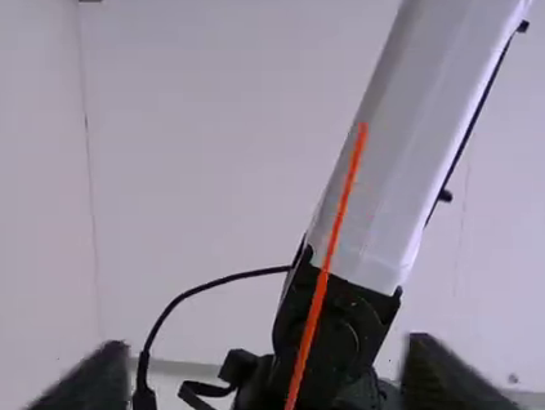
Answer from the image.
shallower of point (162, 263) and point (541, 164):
Point (541, 164)
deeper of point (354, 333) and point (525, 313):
Point (525, 313)
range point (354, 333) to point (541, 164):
61.1 cm
